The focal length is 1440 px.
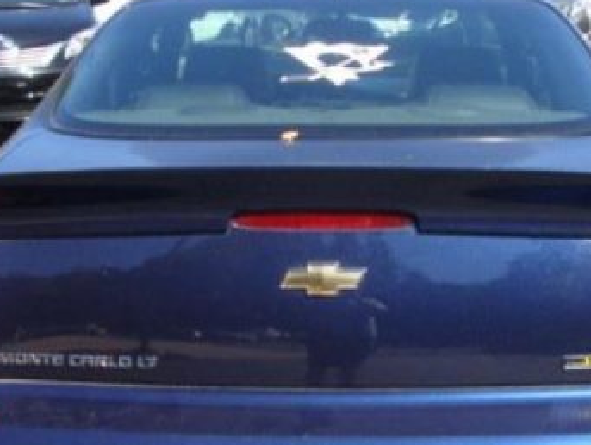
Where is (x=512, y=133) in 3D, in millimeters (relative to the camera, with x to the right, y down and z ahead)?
(494, -201, 3311)

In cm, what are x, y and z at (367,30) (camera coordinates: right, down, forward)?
(20, -53, 401)

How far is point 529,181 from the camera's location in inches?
112

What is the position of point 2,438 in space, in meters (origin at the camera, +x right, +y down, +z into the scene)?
(-0.58, 0.43, 2.82)

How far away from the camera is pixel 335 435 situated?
2.75 metres

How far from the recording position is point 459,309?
2.78 meters

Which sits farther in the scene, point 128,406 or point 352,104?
point 352,104

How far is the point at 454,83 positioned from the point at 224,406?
130 centimetres

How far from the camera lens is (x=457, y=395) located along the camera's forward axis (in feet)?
9.14

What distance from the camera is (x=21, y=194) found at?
2.91 m

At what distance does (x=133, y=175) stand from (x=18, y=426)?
0.55 m

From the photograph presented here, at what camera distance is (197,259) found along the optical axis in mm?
2826

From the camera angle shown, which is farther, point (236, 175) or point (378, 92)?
point (378, 92)

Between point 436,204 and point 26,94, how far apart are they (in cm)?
959

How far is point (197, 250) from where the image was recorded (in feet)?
9.29

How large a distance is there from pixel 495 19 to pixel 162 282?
1.65 m

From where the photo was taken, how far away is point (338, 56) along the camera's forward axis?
3.85 meters

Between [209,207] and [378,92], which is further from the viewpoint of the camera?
[378,92]

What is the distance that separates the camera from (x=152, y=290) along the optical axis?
2.82 metres

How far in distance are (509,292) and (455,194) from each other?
219mm

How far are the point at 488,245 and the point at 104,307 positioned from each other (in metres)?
0.76
